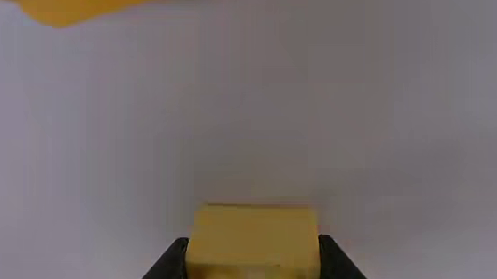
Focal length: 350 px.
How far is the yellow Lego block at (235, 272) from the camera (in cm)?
7.7
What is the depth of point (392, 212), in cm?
9.0
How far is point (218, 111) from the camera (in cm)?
8.0
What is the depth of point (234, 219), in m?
0.09
